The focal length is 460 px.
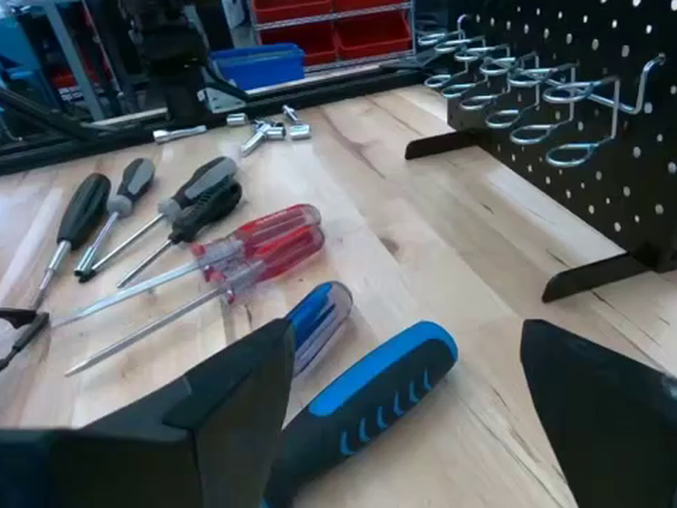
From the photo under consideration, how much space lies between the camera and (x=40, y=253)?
17.12 inches

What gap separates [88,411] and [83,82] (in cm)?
243.4

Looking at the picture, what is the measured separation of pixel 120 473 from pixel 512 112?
1.296 feet

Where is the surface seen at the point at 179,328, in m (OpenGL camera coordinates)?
(-0.107, -0.051, -0.318)

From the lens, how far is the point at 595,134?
0.289 metres

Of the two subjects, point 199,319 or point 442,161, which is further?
point 442,161

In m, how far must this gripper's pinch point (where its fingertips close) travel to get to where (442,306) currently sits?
0.194

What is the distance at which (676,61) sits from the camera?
22.0 cm

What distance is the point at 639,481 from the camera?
0.215 ft

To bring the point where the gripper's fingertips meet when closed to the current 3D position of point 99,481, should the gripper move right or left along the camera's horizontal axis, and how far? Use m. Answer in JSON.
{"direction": "left", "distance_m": 0.038}

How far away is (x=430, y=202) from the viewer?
409mm

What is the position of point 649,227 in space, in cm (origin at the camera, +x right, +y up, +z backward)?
(19.0, 1.6, -26.5)

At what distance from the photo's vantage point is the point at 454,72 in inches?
17.34

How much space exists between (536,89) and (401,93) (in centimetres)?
38.1

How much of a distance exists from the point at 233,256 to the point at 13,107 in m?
0.464

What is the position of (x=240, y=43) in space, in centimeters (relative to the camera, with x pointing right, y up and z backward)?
(-76.4, 166.0, -363.3)

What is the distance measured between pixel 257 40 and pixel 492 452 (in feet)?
12.522

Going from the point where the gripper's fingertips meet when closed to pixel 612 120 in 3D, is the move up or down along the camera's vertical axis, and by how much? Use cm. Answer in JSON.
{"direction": "up", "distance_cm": 10.1}

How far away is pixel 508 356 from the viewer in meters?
0.253

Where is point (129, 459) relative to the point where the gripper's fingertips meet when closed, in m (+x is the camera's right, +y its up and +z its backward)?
(-0.038, -0.001, 0.063)

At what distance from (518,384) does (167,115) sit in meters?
0.637

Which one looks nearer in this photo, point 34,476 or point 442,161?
point 34,476

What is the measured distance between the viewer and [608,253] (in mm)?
314

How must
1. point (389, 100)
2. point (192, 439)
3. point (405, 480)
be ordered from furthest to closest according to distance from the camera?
point (389, 100), point (405, 480), point (192, 439)

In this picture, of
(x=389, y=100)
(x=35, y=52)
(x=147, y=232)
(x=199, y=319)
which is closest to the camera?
(x=199, y=319)

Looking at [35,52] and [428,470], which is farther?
[35,52]

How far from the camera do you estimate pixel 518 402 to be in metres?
0.227
